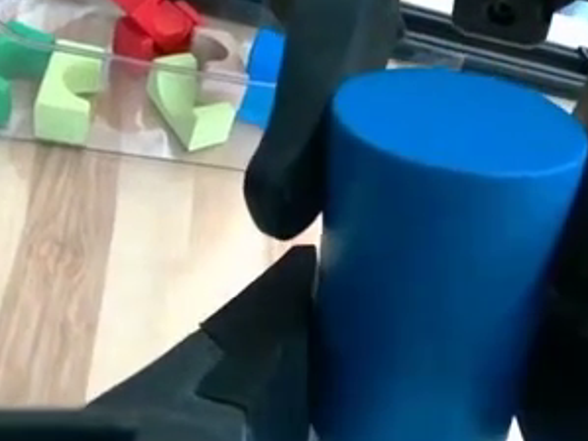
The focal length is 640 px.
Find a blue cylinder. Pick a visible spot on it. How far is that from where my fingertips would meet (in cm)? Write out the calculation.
Where the fingertips would meet: at (415, 275), depth ≈ 10.9 cm
Blue cylinder: at (459, 152), depth ≈ 7.0 cm
Ahead = object depth - fingertip depth = 7.0 - 10.9 = -3.9 cm
Right of the fingertips ≈ 0.1 cm
Down from the fingertips ≈ -2.0 cm
Distance = √(ahead² + right² + down²) = √((-3.9)² + 0.1² + (-2.0)²) = 4.4 cm
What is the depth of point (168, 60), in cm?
43.5
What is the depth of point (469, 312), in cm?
7.4
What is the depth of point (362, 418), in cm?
8.3
